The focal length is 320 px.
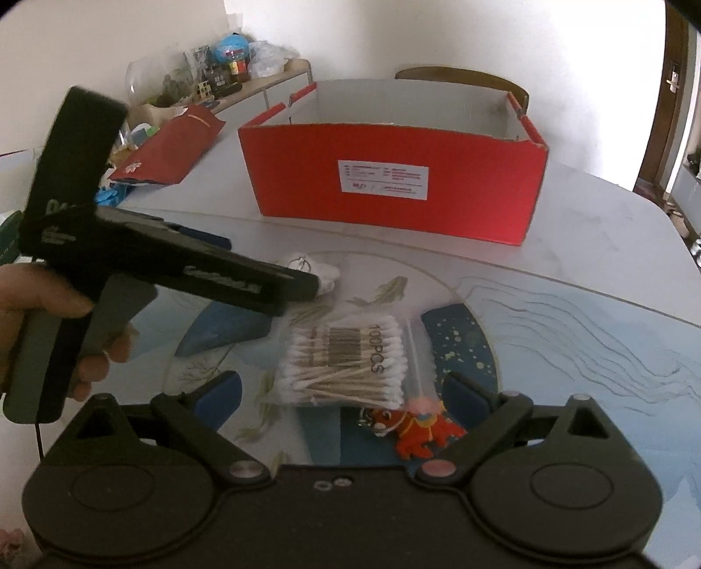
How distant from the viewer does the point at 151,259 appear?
0.12 metres

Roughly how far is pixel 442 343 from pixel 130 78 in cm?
102.3

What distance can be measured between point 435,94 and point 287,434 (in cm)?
42.8

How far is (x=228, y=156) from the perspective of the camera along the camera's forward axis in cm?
49.7

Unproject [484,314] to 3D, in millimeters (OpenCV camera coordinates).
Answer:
(108, 12, 235)

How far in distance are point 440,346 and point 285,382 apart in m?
0.11

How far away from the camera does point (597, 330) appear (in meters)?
0.21

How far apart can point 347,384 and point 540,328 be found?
0.16 metres

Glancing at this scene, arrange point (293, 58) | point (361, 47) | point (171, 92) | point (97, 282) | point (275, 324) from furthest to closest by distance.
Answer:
point (293, 58), point (361, 47), point (171, 92), point (275, 324), point (97, 282)

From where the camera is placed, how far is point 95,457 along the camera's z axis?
48mm

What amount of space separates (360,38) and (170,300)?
3.593ft

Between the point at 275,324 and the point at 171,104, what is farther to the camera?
the point at 171,104

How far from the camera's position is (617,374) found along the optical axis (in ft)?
0.59

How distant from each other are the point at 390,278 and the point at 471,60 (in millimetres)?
992

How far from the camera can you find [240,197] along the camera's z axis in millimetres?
390

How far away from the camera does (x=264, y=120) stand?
0.30 meters

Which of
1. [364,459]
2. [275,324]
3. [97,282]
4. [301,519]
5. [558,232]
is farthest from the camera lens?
[558,232]

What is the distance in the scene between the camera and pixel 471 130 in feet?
1.25

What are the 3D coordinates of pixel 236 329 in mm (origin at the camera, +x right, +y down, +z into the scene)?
(-85, 25, 249)

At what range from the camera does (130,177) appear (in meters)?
0.45

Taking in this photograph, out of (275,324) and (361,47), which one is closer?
(275,324)

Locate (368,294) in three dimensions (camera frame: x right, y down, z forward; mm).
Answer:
(20, -4, 260)

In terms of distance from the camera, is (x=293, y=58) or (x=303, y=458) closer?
(x=303, y=458)
